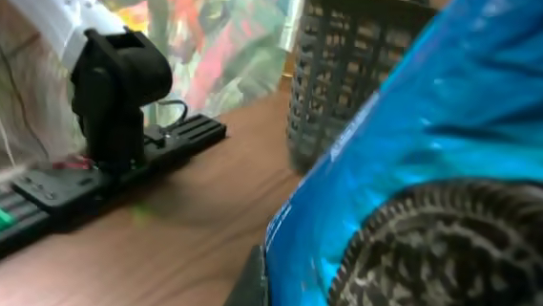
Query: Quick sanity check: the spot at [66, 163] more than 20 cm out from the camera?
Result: Yes
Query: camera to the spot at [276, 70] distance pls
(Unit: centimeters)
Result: Roughly 91.0 cm
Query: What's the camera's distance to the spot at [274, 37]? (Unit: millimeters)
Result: Roughly 876 mm
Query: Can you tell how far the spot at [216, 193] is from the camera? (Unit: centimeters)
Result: Roughly 41.6 cm
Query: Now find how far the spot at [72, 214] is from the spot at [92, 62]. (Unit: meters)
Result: Roughly 0.156 m
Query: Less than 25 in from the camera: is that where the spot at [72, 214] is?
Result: Yes
